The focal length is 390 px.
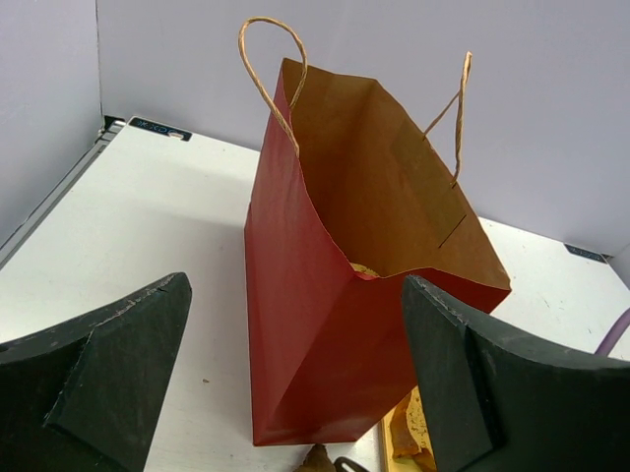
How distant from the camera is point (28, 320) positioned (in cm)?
39.9

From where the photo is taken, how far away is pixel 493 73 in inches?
25.58

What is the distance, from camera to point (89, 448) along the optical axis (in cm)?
8.3

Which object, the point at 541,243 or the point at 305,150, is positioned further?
the point at 541,243

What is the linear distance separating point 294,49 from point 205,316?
1.499ft

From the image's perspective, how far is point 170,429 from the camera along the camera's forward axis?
0.368m

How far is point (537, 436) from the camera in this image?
0.064m

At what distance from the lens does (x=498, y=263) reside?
0.851ft

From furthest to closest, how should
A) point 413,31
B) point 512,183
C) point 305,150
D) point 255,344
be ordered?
1. point 512,183
2. point 413,31
3. point 305,150
4. point 255,344

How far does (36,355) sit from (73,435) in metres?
0.021

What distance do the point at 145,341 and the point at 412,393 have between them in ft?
1.257

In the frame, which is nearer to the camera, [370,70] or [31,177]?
[31,177]

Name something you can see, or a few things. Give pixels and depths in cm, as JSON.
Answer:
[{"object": "speckled slice", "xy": [413, 433], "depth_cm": 40.9}]

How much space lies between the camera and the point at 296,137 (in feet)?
1.594

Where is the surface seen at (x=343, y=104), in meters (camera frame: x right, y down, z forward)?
(0.042, -0.162, 0.462)

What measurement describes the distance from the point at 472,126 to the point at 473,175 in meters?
0.113

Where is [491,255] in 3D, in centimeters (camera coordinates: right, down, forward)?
(12.8, 1.1, 26.7)

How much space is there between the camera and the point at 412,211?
36.7 centimetres
